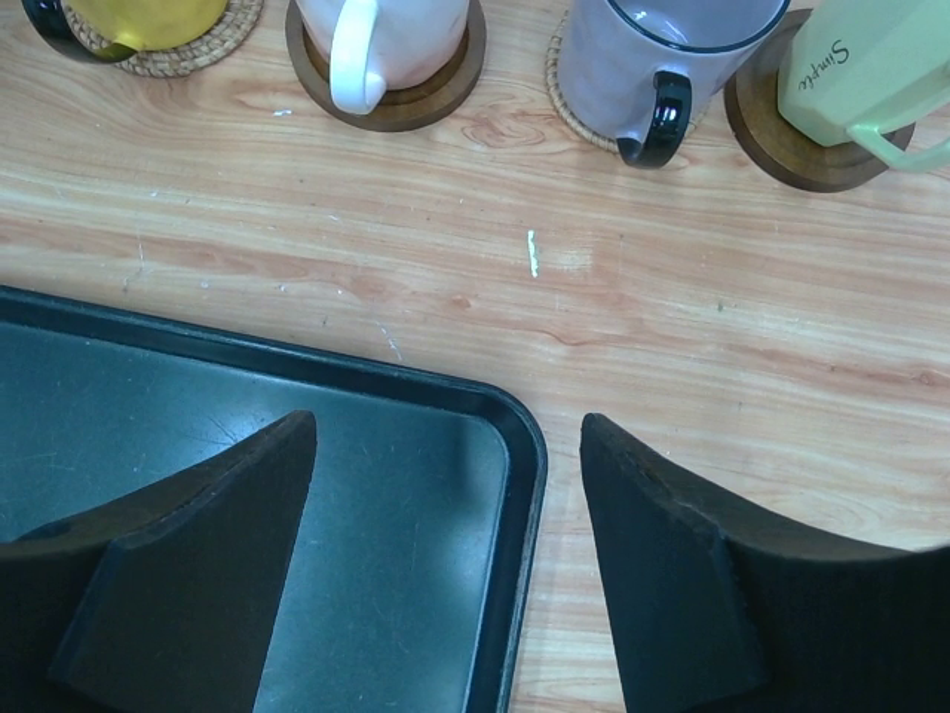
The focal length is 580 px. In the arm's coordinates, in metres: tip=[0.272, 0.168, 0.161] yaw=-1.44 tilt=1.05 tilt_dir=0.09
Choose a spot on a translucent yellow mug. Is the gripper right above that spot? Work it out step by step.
Translucent yellow mug: pixel (137, 25)
Where the gripper would land: (436, 444)
Offset right in the picture ≈ -0.149 m
Offset up in the picture ≈ 0.199 m
Picture right, in the arm's axes = (cos(yaw), sin(yaw)) = (cos(-1.44), sin(-1.44)) = (0.130, -0.991)
Picture up, in the arm's axes = (-sin(yaw), cos(yaw)) = (0.991, 0.130)
Move = offset right × picture right + offset up × picture up = -0.149 × (0.130, -0.991) + 0.199 × (0.991, 0.130) = (0.178, 0.174) m
Goal = tip + move = (0.272, 0.168) + (0.178, 0.174) = (0.450, 0.342) m
Distance to move = √(0.178² + 0.174²) = 0.249 m
Lined up (within 0.02 m)? 0.249 ≥ 0.02, so no
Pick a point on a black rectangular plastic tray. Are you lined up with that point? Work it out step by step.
Black rectangular plastic tray: pixel (407, 587)
Where the gripper would land: (436, 444)
Offset right in the picture ≈ -0.014 m
Offset up in the picture ≈ -0.070 m
Picture right, in the arm's axes = (cos(yaw), sin(yaw)) = (cos(-1.44), sin(-1.44)) = (0.130, -0.991)
Picture up, in the arm's axes = (-sin(yaw), cos(yaw)) = (0.991, 0.130)
Move = offset right × picture right + offset up × picture up = -0.014 × (0.130, -0.991) + (-0.070) × (0.991, 0.130) = (-0.071, 0.005) m
Goal = tip + move = (0.272, 0.168) + (-0.071, 0.005) = (0.201, 0.173) m
Distance to move = √((-0.071)² + 0.005²) = 0.071 m
Lined up (within 0.02 m)? 0.071 ≥ 0.02, so no
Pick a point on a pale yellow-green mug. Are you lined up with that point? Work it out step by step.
Pale yellow-green mug: pixel (866, 67)
Where the gripper would land: (436, 444)
Offset right in the picture ≈ 0.190 m
Offset up in the picture ≈ 0.166 m
Picture right, in the arm's axes = (cos(yaw), sin(yaw)) = (cos(-1.44), sin(-1.44)) = (0.130, -0.991)
Picture up, in the arm's axes = (-sin(yaw), cos(yaw)) = (0.991, 0.130)
Move = offset right × picture right + offset up × picture up = 0.190 × (0.130, -0.991) + 0.166 × (0.991, 0.130) = (0.189, -0.167) m
Goal = tip + move = (0.272, 0.168) + (0.189, -0.167) = (0.461, 0.001) m
Distance to move = √(0.189² + (-0.167)²) = 0.252 m
Lined up (within 0.02 m)? 0.252 ≥ 0.02, so no
